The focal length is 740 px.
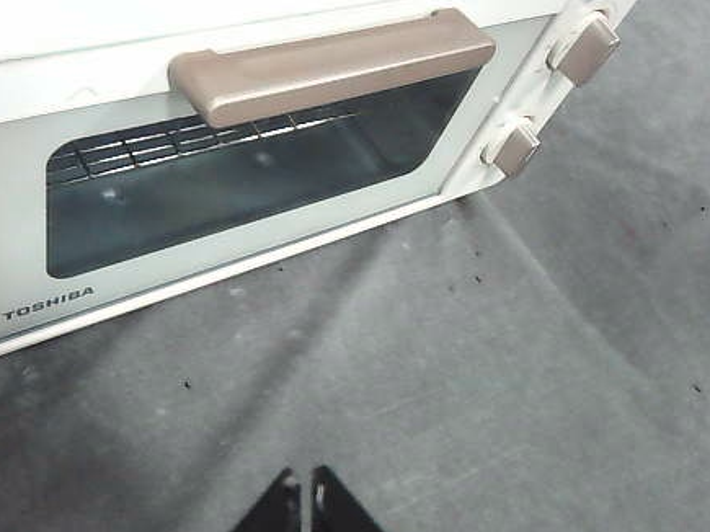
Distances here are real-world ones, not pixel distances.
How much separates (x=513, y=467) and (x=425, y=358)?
8.1cm

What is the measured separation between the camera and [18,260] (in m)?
0.30

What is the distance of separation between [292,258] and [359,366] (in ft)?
0.27

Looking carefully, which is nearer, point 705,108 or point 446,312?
point 446,312

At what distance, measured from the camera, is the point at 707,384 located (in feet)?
1.72

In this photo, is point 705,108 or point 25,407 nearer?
point 25,407

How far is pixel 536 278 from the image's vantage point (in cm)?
53.0

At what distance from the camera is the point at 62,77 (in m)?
0.23

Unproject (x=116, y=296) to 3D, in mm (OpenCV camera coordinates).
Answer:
(-119, 15, 365)

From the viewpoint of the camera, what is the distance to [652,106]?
2.341 ft

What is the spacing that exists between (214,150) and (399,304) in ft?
0.49

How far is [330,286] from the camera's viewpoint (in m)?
0.46

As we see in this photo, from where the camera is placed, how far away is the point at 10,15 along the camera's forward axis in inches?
8.55

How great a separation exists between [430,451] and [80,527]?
19.1 cm

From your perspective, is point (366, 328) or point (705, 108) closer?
point (366, 328)

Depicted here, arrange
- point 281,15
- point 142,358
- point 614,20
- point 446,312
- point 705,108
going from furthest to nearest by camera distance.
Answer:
point 705,108 → point 446,312 → point 614,20 → point 142,358 → point 281,15

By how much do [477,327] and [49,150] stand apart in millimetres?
305

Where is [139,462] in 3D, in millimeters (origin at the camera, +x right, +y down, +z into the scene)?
(-107, 98, 357)

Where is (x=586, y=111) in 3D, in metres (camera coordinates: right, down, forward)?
(0.201, -0.134, 0.673)

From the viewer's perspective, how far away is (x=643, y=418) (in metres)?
0.49

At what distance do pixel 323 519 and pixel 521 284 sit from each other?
0.44 meters

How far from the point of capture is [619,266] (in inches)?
22.32

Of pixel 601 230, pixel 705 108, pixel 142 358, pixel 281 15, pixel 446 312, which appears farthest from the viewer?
pixel 705 108
